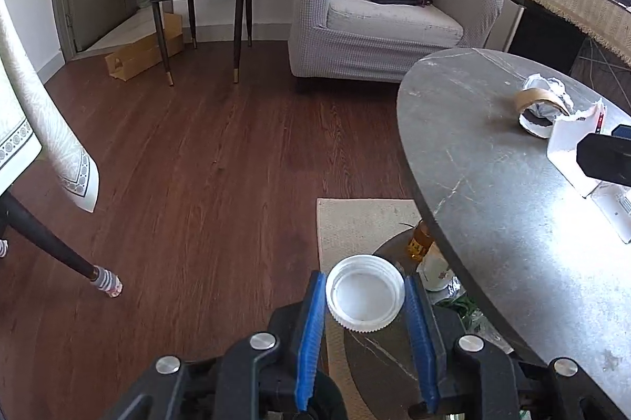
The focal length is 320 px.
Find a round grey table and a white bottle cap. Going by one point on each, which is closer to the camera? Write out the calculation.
Round grey table: pixel (525, 271), depth ~ 15.4 cm
White bottle cap: pixel (364, 290), depth ~ 12.6 cm
Comparison: 12.6 < 15.4
Closer: white bottle cap
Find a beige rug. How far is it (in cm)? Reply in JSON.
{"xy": [362, 219], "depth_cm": 82.2}
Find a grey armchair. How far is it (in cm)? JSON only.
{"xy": [388, 8], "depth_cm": 96.6}
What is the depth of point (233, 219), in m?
0.755
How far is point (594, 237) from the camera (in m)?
0.180
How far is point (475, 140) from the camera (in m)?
0.224
